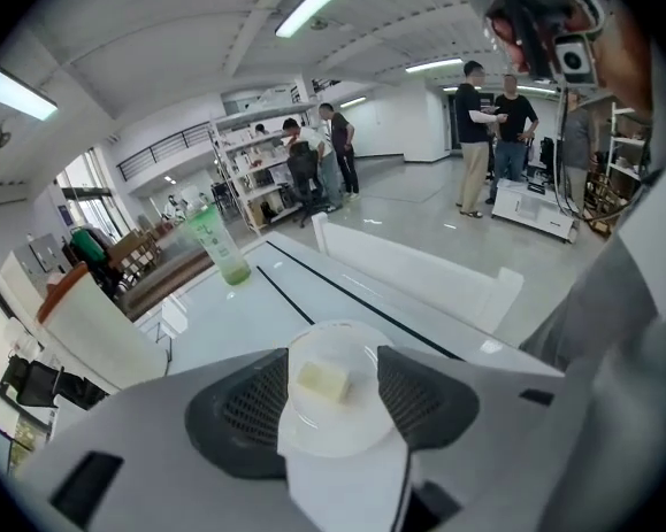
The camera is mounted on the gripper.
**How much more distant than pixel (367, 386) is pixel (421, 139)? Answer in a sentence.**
Pixel (421, 139) is farther by 4.31 meters.

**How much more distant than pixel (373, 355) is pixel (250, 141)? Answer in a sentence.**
Pixel (250, 141) is farther by 1.90 meters.

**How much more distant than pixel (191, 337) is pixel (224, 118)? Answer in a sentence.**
Pixel (224, 118) is farther by 1.49 meters.

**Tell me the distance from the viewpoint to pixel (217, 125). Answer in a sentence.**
It's 1.84 meters away.

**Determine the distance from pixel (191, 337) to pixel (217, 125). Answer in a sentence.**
I get 3.04 meters.

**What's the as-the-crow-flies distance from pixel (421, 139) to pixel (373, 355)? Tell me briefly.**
About 6.58 meters apart.

